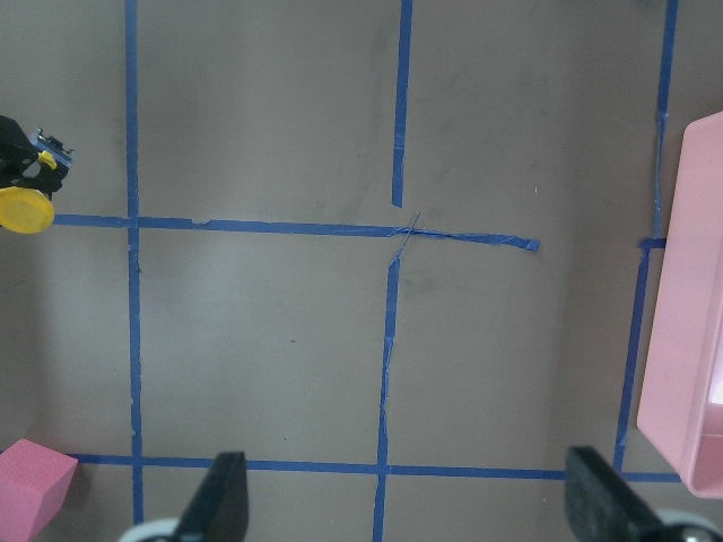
forward gap from fingertips along the tool axis to the yellow cap at pixel (26,208): 19.8 centimetres.
lateral move to align with the yellow cap at pixel (26,208): Left by 24.1 centimetres.
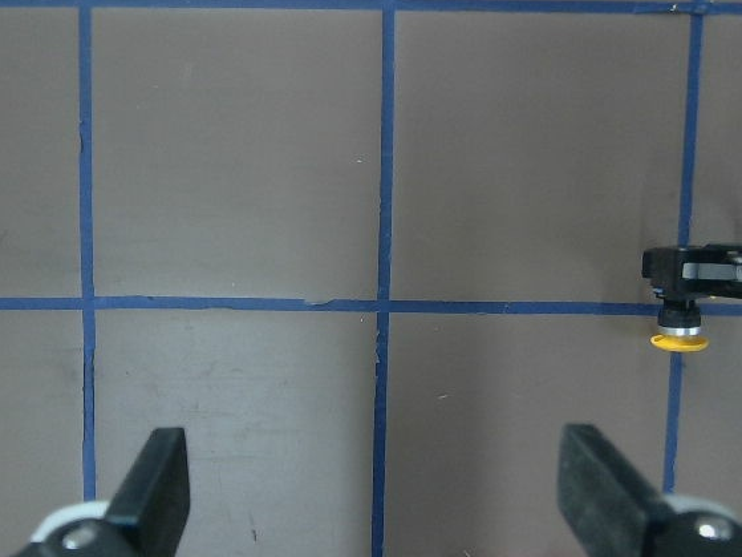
forward gap from fingertips along the tool axis to the yellow cap: 30.8 centimetres.
lateral move to align with the yellow cap: Right by 24.0 centimetres.
